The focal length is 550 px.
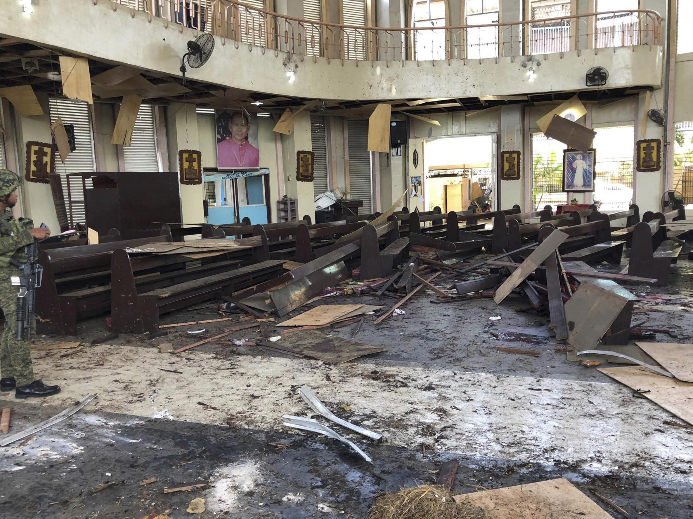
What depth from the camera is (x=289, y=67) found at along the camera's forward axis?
43.8 feet

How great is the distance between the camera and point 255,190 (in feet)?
52.6

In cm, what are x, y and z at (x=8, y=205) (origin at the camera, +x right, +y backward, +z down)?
(-271, -440, -43)

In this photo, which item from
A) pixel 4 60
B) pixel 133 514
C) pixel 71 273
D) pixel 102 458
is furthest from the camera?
pixel 4 60

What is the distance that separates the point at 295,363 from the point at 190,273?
346 cm

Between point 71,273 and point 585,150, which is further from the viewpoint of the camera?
point 585,150

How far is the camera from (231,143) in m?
15.3

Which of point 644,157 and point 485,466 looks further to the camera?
point 644,157

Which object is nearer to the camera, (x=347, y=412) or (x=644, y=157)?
(x=347, y=412)

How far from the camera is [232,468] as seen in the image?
10.2 feet

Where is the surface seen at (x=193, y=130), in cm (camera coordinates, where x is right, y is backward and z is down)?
(-384, -1380, -324)

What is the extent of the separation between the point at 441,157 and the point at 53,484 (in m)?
20.9

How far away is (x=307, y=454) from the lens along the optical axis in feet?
10.7

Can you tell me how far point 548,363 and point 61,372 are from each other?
4.29m

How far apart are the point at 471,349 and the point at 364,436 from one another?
2.14 m

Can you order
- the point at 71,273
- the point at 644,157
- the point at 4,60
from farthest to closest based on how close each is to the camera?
the point at 644,157, the point at 4,60, the point at 71,273

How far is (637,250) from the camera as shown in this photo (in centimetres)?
808

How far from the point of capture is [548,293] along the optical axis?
609 centimetres

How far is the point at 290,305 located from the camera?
716cm

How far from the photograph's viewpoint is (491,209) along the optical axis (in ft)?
59.2

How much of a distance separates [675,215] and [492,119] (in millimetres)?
6679

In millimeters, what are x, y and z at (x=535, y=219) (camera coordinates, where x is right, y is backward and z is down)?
(4948, -14438, -1042)

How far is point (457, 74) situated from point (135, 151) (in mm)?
8505
